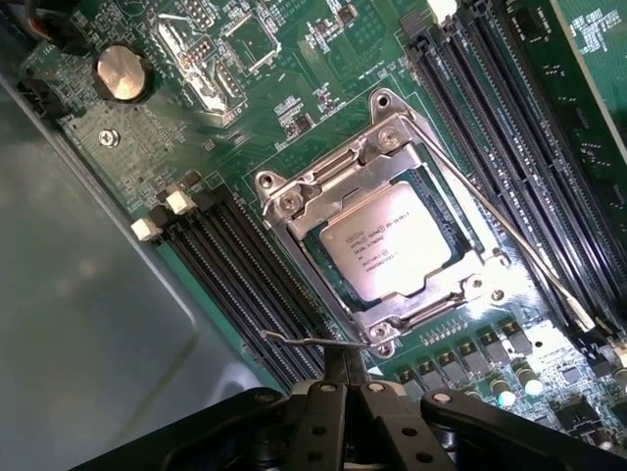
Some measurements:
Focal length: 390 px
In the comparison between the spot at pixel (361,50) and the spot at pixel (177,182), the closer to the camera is the spot at pixel (361,50).
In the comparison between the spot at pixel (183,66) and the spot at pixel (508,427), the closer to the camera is the spot at pixel (508,427).
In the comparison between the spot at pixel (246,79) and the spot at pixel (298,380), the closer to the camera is the spot at pixel (246,79).
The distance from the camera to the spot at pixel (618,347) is 15.0 centimetres.
